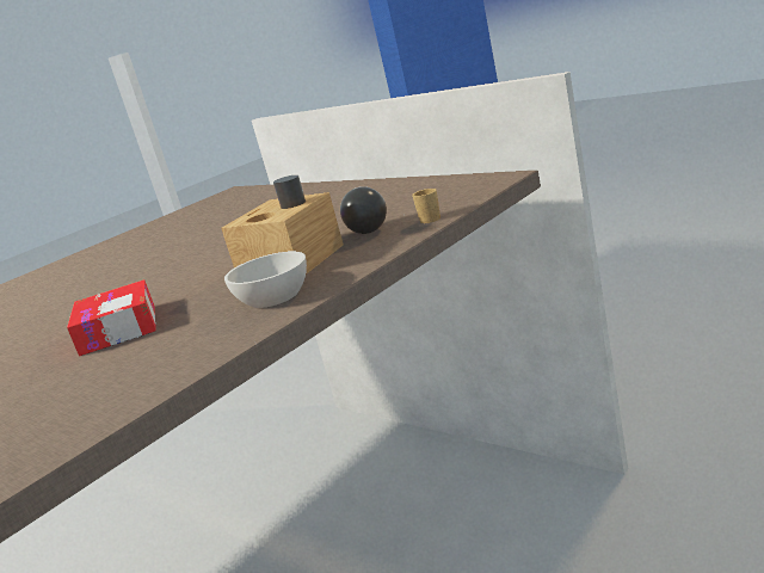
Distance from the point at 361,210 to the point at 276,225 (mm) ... 145mm
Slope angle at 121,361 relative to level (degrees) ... 0 degrees
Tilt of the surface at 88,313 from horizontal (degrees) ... 1 degree
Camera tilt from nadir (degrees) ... 70 degrees
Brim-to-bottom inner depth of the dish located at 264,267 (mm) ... 37mm
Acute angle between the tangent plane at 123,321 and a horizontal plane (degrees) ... 90 degrees
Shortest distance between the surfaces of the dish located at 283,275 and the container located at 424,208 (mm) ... 206mm
